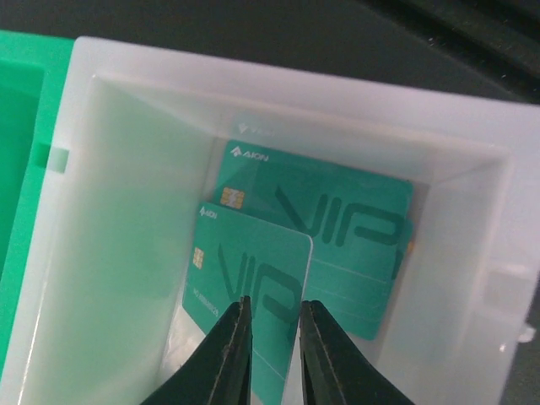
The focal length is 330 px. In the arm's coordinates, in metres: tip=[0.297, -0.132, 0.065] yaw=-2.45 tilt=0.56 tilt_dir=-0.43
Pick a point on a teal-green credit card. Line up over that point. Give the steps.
Teal-green credit card: pixel (245, 255)
Spot straight below the gripper: (284, 309)
Error right in the picture ≈ -0.021 m
Error up in the picture ≈ 0.015 m
Picture right, in the arm's axes = (cos(yaw), sin(yaw)) = (cos(-2.45), sin(-2.45)) = (-0.770, -0.638)
Picture up, in the arm's axes = (-sin(yaw), cos(yaw)) = (0.638, -0.770)
Move = error right × picture right + error up × picture up = -0.021 × (-0.770, -0.638) + 0.015 × (0.638, -0.770) = (0.026, 0.002) m
Goal = tip + move = (0.297, -0.132) + (0.026, 0.002) = (0.323, -0.130) m
Length of the move = √(0.026² + 0.002²) = 0.026 m
Lined up before the move (within 0.02 m)? 0.026 ≥ 0.02, so no
